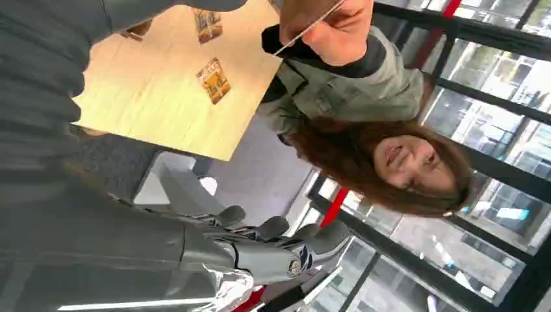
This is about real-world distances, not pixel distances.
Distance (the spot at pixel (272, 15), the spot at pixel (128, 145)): 108.4 cm
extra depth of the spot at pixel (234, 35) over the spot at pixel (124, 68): 13.1 cm
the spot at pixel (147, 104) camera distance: 47.2 cm
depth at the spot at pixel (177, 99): 51.5 cm
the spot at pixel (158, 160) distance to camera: 154.7 cm
